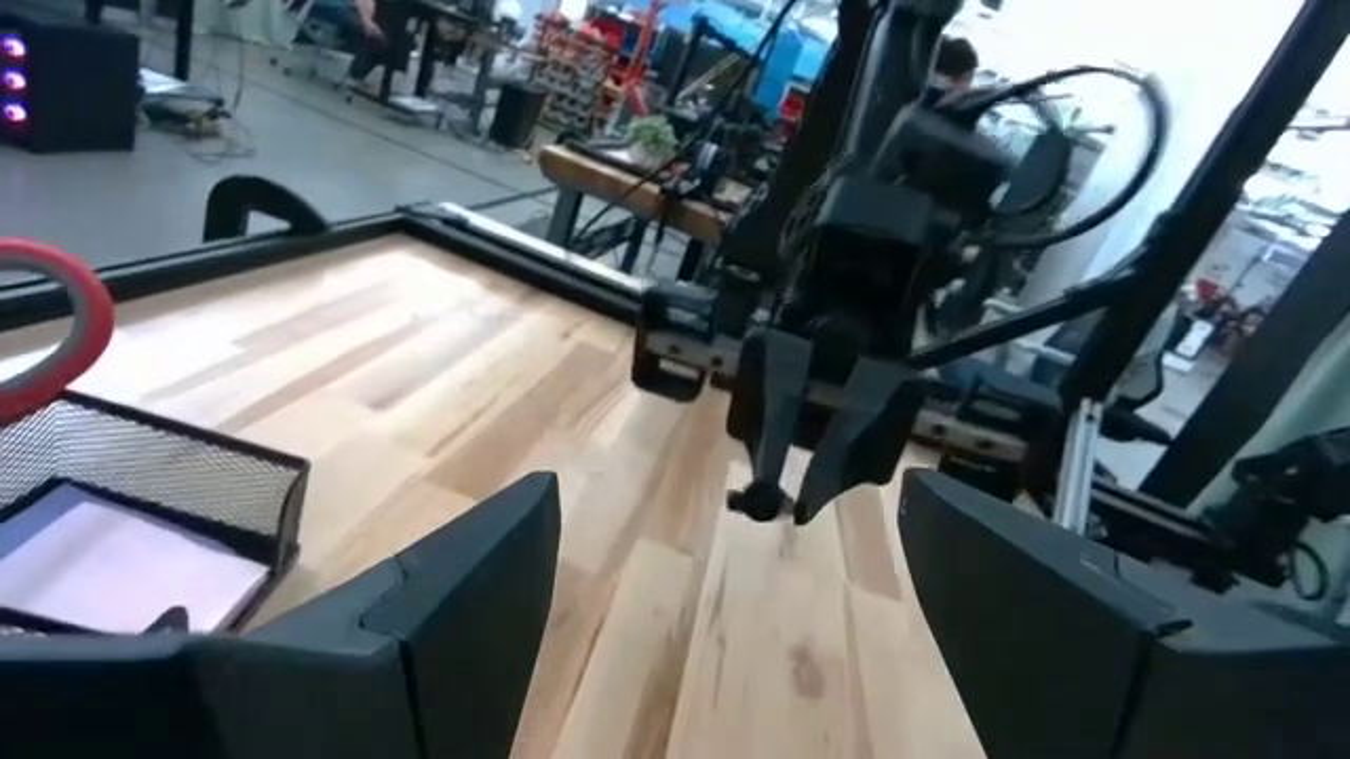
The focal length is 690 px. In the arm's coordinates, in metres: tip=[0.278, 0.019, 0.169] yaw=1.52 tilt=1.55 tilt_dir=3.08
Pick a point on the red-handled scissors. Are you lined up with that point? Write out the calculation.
Red-handled scissors: at (34, 386)
Going straight down, the gripper lands: below the picture
Gap right in the picture ≈ -0.165 m
Gap up in the picture ≈ 0.068 m
Picture right, in the arm's axes = (cos(yaw), sin(yaw)) = (cos(1.52), sin(1.52)) = (0.051, 0.999)
Picture up, in the arm's axes = (-sin(yaw), cos(yaw)) = (-0.999, 0.051)
Move = gap right × picture right + gap up × picture up = -0.165 × (0.051, 0.999) + 0.068 × (-0.999, 0.051) = (-0.076, -0.161) m
New position = tip + move = (0.278, 0.019) + (-0.076, -0.161) = (0.202, -0.142) m
Length of the move = √((-0.076)² + (-0.161)²) = 0.178 m
Lined up (within 0.02 m)? 0.178 ≥ 0.02, so no
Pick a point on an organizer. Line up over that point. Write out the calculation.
Organizer: at (180, 475)
Going straight down, the gripper lands: below the picture
Gap right in the picture ≈ -0.179 m
Gap up in the picture ≈ 0.157 m
Picture right, in the arm's axes = (cos(yaw), sin(yaw)) = (cos(1.52), sin(1.52)) = (0.051, 0.999)
Picture up, in the arm's axes = (-sin(yaw), cos(yaw)) = (-0.999, 0.051)
Move = gap right × picture right + gap up × picture up = -0.179 × (0.051, 0.999) + 0.157 × (-0.999, 0.051) = (-0.166, -0.171) m
New position = tip + move = (0.278, 0.019) + (-0.166, -0.171) = (0.112, -0.152) m
Length of the move = √((-0.166)² + (-0.171)²) = 0.238 m
Already lined up (within 0.02 m)? 0.238 ≥ 0.02, so no
